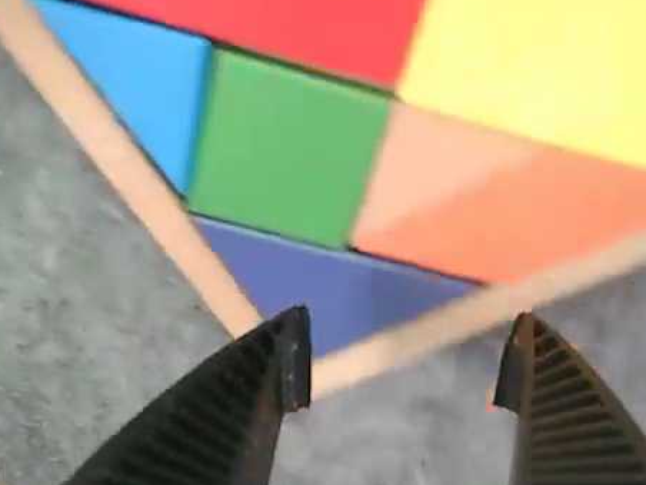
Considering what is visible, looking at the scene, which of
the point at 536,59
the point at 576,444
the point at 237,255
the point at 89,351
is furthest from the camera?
the point at 89,351

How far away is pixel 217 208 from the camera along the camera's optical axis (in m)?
0.140

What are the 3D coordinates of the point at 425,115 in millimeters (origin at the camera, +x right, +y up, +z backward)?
(20, 26, -129)

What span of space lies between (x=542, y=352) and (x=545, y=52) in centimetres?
5.6

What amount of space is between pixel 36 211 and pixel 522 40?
114mm

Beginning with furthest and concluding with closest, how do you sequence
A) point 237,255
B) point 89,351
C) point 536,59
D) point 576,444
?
point 89,351
point 237,255
point 536,59
point 576,444

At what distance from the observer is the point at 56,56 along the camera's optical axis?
12.8 centimetres

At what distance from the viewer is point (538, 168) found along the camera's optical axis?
13.3 centimetres

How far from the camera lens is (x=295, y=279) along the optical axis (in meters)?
0.149

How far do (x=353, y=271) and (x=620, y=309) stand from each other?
0.068 meters

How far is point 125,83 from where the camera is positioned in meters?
0.130

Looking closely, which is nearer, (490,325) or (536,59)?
(536,59)

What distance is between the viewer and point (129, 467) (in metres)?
0.088

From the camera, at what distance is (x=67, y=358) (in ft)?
0.575

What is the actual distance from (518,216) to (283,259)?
5.2 cm

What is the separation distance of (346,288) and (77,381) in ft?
0.268

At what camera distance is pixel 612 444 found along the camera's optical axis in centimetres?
9.2

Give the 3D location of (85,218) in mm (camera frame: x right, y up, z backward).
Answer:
(-56, 6, -154)

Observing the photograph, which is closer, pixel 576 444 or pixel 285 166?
pixel 576 444

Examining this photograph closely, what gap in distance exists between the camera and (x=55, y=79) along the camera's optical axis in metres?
0.130

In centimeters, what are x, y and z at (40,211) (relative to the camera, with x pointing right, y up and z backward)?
(-6.6, 0.7, -15.4)

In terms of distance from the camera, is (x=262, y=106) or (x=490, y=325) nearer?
(x=262, y=106)

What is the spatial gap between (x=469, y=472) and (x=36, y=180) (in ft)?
0.458
